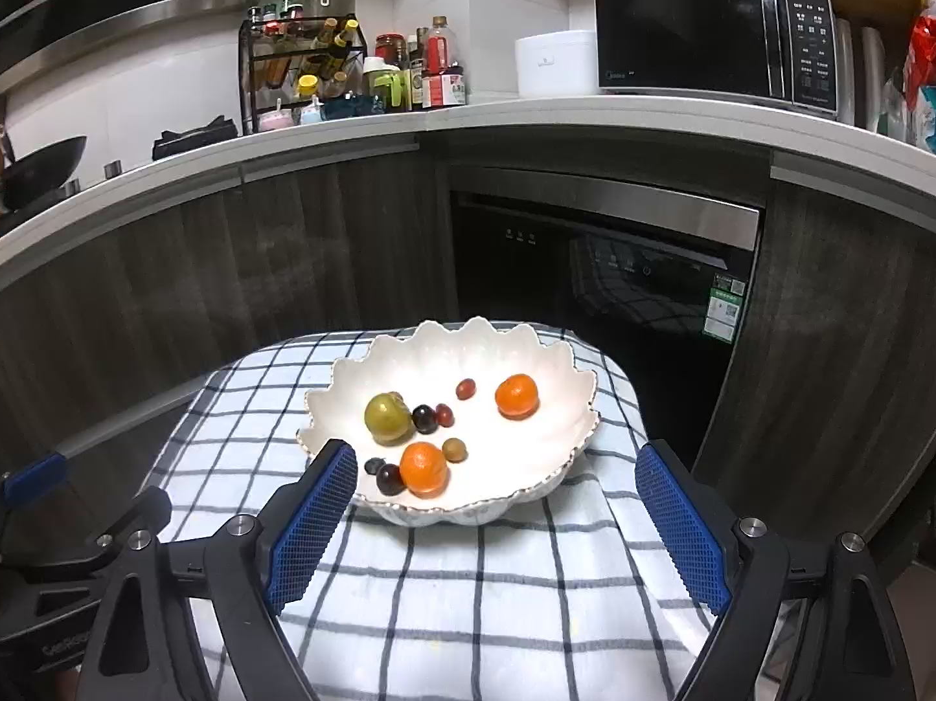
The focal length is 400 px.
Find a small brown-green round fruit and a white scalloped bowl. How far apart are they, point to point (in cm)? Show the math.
Small brown-green round fruit: pixel (387, 417), depth ≈ 37.6 cm
White scalloped bowl: pixel (517, 461), depth ≈ 36.4 cm
Gap in the image plane ≈ 13.3 cm
Depth gap = 37.6 − 36.4 = 1.2 cm
Straight-line distance = √(gap in the image plane² + depth gap²) = √(13.3² + 1.2²) = 13.4 cm
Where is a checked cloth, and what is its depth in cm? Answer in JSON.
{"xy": [553, 613], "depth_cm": 23.0}
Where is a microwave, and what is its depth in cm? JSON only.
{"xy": [733, 34], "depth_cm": 39.8}
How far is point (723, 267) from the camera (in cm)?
42.5
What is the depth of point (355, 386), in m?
0.431
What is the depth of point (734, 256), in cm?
40.9
